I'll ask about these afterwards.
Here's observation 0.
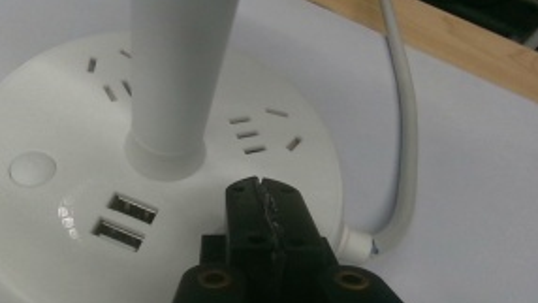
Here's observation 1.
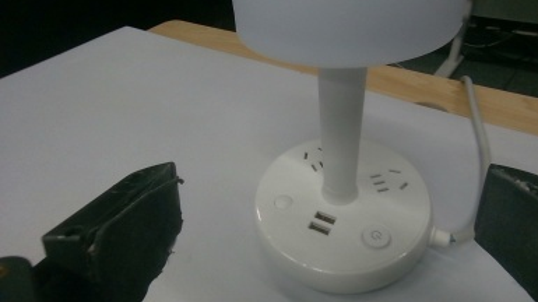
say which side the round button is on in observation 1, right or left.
right
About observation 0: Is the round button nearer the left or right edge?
left
